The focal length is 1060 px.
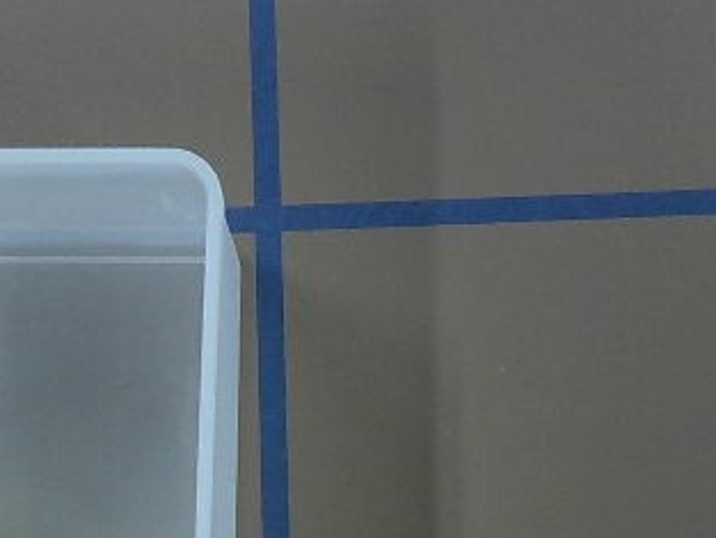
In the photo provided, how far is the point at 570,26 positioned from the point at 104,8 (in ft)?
0.58

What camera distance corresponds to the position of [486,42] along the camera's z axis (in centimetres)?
40.7

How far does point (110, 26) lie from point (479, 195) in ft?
0.50

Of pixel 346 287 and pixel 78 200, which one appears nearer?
pixel 78 200

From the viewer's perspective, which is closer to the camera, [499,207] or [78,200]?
[78,200]

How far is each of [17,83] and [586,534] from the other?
26.8cm

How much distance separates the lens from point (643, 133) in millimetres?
401

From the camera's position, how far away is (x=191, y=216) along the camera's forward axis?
14.27 inches

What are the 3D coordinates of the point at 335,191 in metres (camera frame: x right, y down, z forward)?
(-0.008, -0.029, 0.400)

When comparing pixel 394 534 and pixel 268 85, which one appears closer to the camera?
pixel 394 534

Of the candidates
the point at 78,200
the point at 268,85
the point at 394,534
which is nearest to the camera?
the point at 78,200

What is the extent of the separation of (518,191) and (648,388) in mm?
88

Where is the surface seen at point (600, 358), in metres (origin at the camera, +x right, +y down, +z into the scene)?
(0.090, 0.033, 0.389)

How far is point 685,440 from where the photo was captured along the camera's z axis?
384mm

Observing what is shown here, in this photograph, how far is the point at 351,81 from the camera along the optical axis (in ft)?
1.33

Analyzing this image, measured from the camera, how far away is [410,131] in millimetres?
403

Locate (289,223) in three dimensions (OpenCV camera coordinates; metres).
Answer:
(-0.025, -0.017, 0.399)

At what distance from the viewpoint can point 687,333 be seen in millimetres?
389

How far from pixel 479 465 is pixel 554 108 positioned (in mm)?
137

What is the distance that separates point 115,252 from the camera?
398 mm

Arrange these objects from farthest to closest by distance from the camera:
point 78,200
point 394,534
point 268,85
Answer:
point 268,85 > point 394,534 > point 78,200

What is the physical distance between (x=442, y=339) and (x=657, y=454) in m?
0.09

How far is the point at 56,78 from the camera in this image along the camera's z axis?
0.41 m
